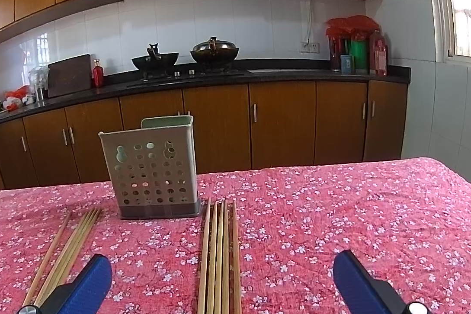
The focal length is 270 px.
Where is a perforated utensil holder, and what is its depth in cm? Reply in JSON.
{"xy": [155, 174], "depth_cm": 38.0}
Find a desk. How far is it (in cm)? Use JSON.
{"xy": [375, 226], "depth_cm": 34.1}
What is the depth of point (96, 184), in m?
0.532
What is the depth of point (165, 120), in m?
0.402
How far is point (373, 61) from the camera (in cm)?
163.0
